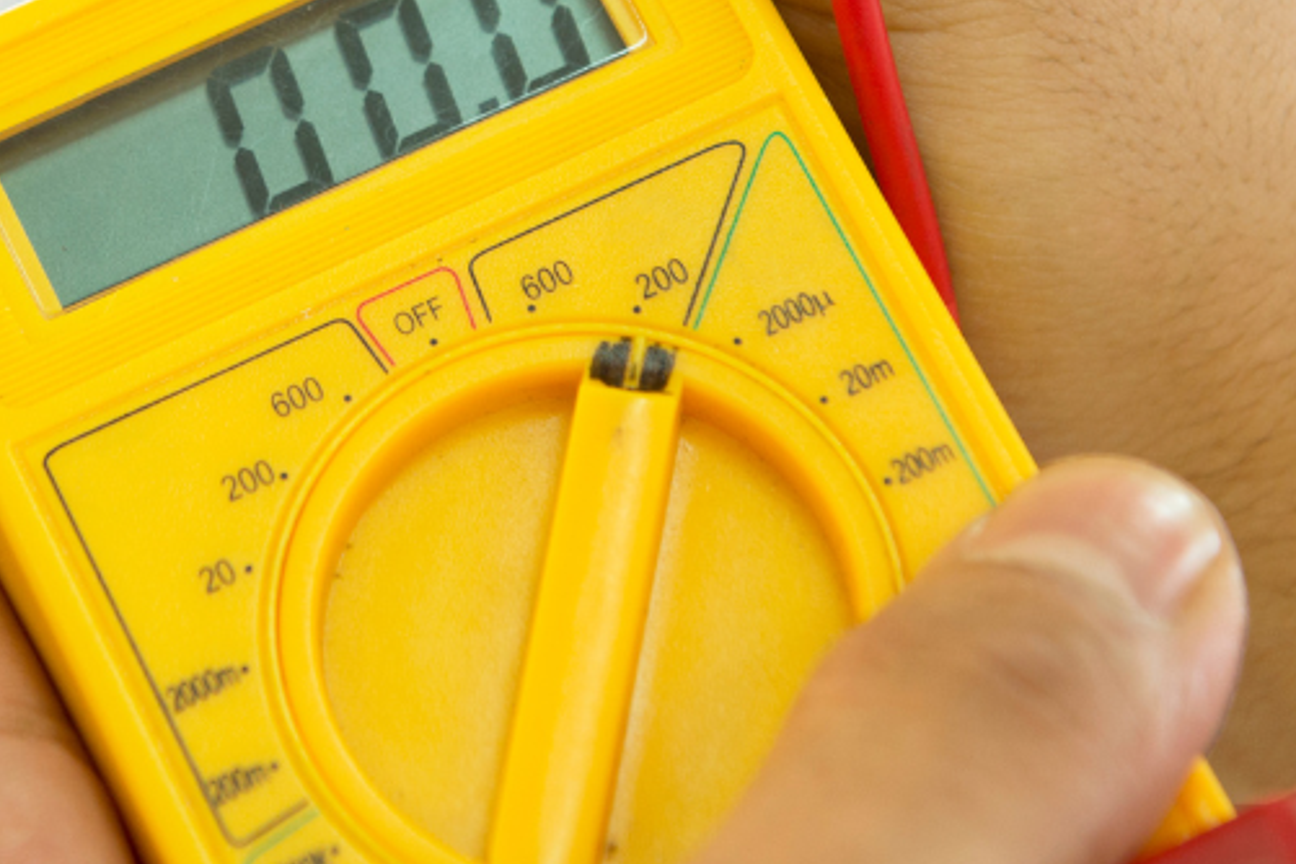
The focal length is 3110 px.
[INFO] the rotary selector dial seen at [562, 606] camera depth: 24 centimetres
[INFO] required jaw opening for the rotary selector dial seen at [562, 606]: 5 centimetres
